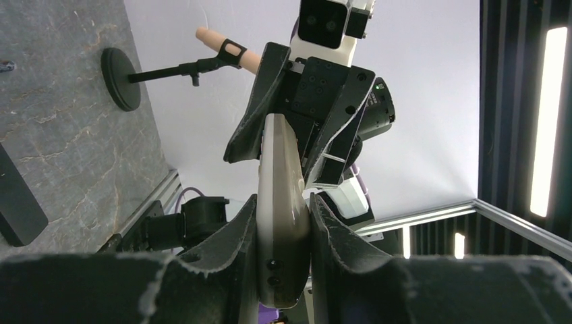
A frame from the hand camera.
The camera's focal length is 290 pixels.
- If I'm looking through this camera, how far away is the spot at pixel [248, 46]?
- approximately 75.9 cm
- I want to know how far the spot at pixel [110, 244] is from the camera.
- approximately 41.3 cm
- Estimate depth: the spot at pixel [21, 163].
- approximately 28.5 cm
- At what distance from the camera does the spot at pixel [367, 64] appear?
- approximately 79.5 cm
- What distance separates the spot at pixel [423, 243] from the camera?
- approximately 369.5 cm
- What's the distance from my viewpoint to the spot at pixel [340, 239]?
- approximately 8.9 cm
